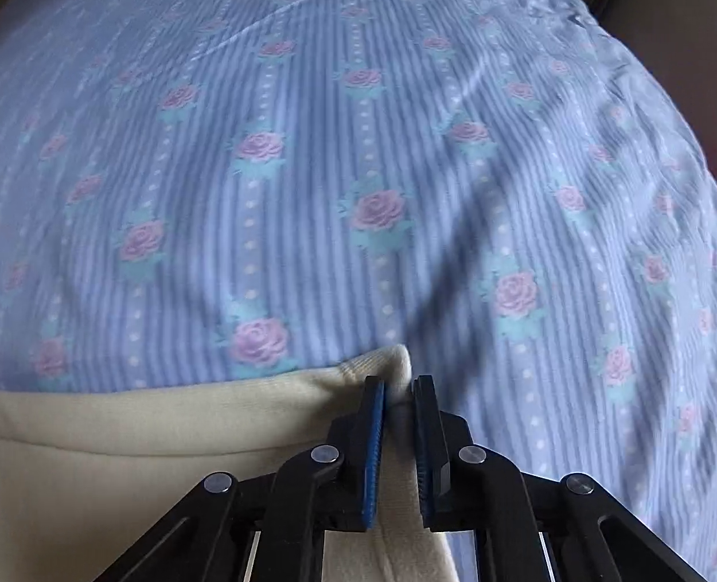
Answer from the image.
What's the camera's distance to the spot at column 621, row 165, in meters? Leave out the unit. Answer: 0.164
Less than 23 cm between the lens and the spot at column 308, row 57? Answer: Yes.
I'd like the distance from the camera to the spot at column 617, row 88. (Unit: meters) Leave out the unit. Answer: 0.206
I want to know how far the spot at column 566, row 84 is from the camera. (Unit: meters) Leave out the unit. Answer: 0.192
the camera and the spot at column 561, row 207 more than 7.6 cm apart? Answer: Yes.
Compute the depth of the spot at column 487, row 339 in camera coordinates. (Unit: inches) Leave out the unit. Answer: 4.7
